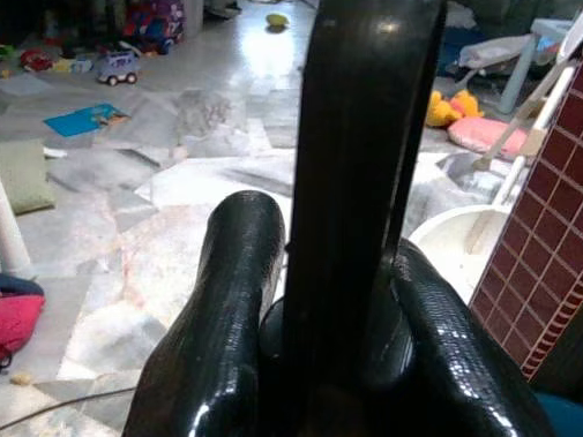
1. depth of point column 74, row 374
A rough figure will do. Answer in a sentence.
Point column 74, row 374 lies at roughly 94 cm from the camera.
2. Estimate the distance that separates point column 66, row 424 and point column 515, row 250. A rough figure will do. Answer in a sentence.
Taking depth into account, point column 66, row 424 and point column 515, row 250 are 86 cm apart.
3. Estimate depth: point column 66, row 424. A rough figure will do. Answer in a sentence.
Along the camera's viewing axis, point column 66, row 424 is 86 cm out.
4. What distance is point column 51, row 398 from the camera at? A rough figure will do. Answer in a sentence.
Point column 51, row 398 has a depth from the camera of 90 cm.
